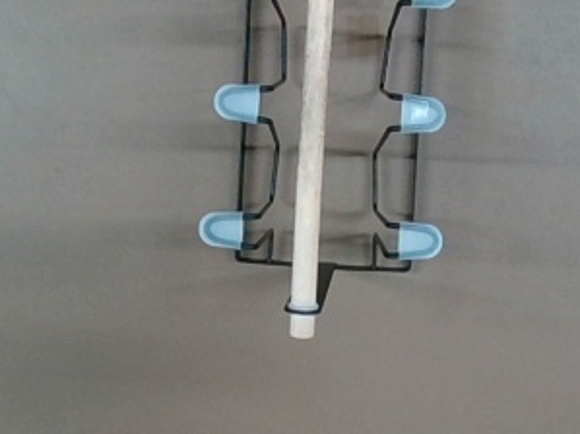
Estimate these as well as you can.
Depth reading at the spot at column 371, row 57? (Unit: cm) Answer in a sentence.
The camera's distance to the spot at column 371, row 57 comes out to 54.9 centimetres.
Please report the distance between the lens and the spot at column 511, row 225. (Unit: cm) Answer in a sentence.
As far as I can tell, the spot at column 511, row 225 is 55.0 centimetres from the camera.
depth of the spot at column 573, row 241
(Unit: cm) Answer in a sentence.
The camera sees the spot at column 573, row 241 at a depth of 54.6 centimetres.
